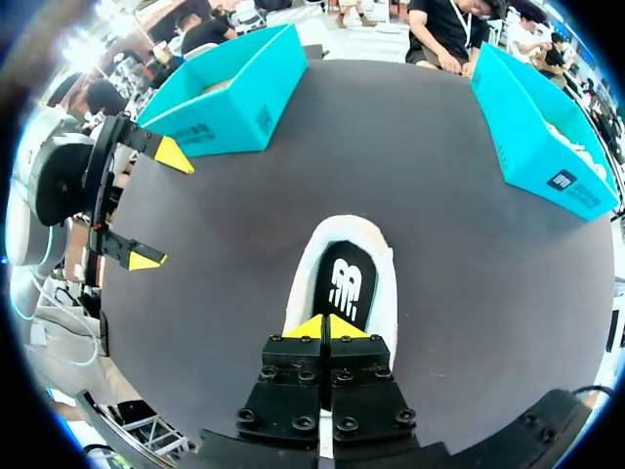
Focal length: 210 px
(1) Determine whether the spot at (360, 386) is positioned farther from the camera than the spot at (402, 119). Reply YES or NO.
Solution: NO
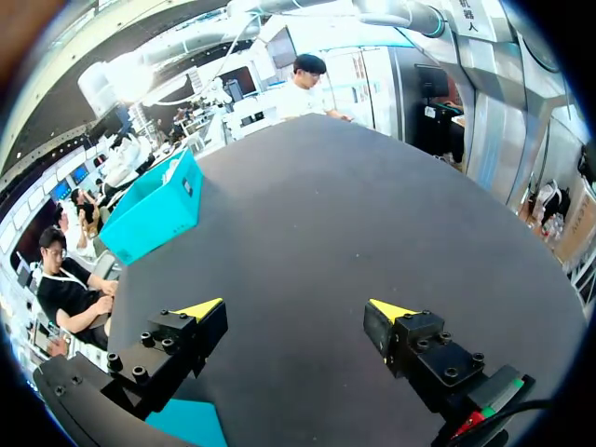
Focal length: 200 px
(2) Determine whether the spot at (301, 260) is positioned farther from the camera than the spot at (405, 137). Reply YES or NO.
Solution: NO
